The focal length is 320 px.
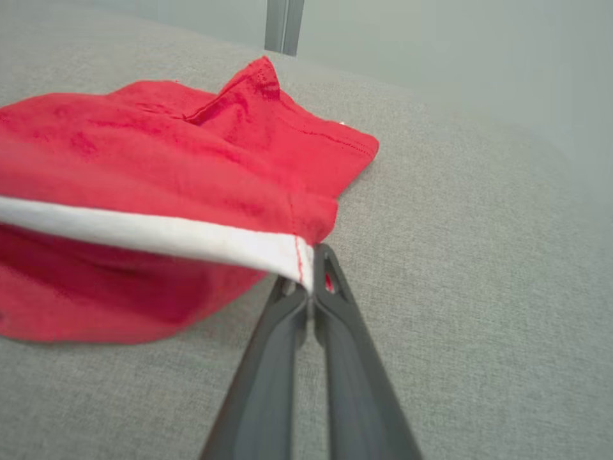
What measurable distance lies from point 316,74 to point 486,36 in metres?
0.469

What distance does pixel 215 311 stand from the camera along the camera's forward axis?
0.541 ft

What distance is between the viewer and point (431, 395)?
16.2 centimetres

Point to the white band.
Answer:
(299, 255)

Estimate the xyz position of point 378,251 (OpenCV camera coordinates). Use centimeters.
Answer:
(4.7, 1.4, 20.7)

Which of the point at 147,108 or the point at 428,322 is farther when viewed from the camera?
the point at 147,108

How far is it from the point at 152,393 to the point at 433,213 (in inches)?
8.45

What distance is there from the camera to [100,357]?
0.144 metres

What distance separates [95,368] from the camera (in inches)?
5.58

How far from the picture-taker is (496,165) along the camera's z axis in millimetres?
311

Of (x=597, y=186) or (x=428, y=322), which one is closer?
(x=428, y=322)

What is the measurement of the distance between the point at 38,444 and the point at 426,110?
415 mm

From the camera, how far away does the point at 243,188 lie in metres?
0.166

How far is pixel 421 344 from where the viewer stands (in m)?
0.176

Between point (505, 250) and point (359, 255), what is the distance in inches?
4.64

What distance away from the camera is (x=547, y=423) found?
0.165 metres

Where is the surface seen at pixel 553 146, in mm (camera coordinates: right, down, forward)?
(309, -105, 393)
